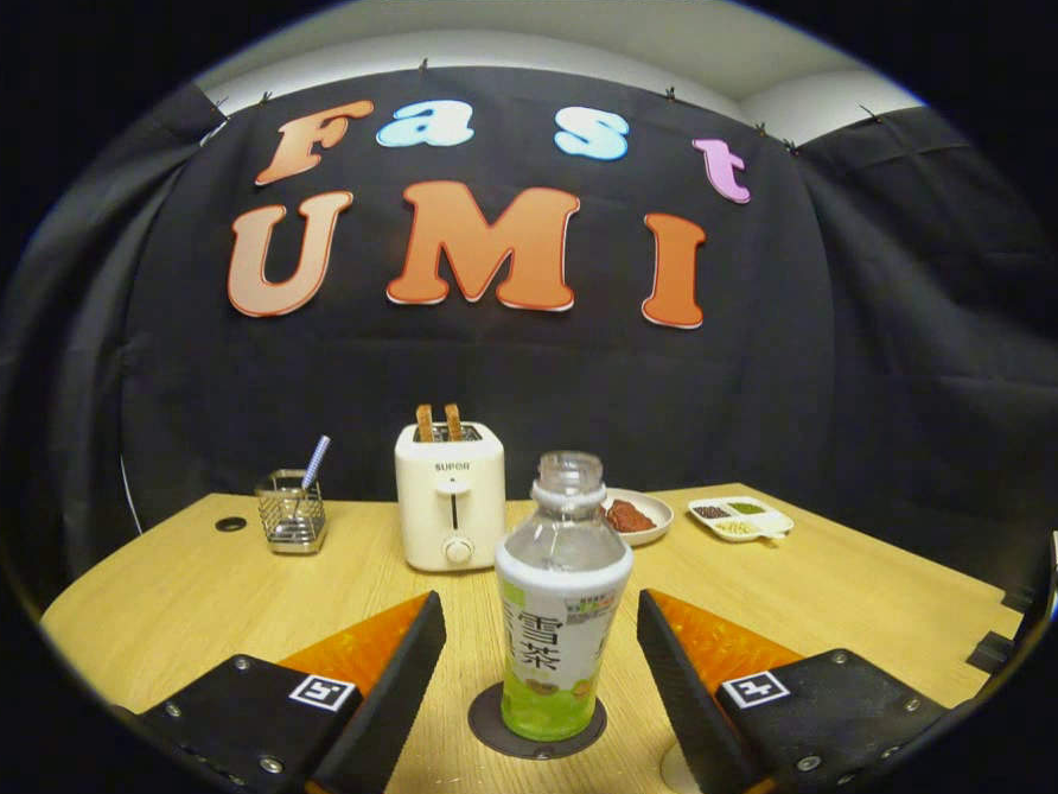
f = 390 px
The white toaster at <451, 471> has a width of 11.0 cm.
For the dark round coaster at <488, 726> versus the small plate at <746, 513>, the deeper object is the small plate.
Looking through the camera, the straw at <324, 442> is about 46.2 cm away.
